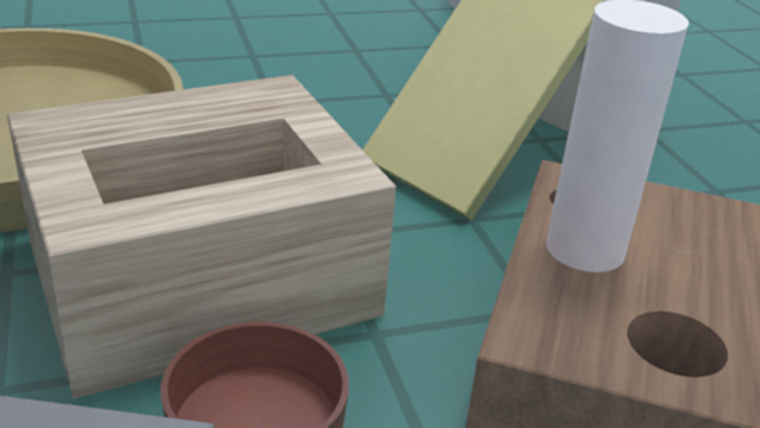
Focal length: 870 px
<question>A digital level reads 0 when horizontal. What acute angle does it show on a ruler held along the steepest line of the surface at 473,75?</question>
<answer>45 degrees</answer>
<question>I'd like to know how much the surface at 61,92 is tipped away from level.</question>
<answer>0 degrees</answer>
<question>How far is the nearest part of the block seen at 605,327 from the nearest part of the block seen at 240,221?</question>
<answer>1.3 inches</answer>
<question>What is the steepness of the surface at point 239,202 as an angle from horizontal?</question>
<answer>0 degrees</answer>
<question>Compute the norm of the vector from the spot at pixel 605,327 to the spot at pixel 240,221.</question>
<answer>3.8 inches</answer>
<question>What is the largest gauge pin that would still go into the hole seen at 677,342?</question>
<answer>1.0 inches</answer>
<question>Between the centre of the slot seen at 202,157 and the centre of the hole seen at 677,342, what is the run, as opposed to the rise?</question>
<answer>5.2 inches</answer>
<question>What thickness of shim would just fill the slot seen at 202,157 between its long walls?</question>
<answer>1.2 inches</answer>
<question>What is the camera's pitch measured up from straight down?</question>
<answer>57 degrees</answer>
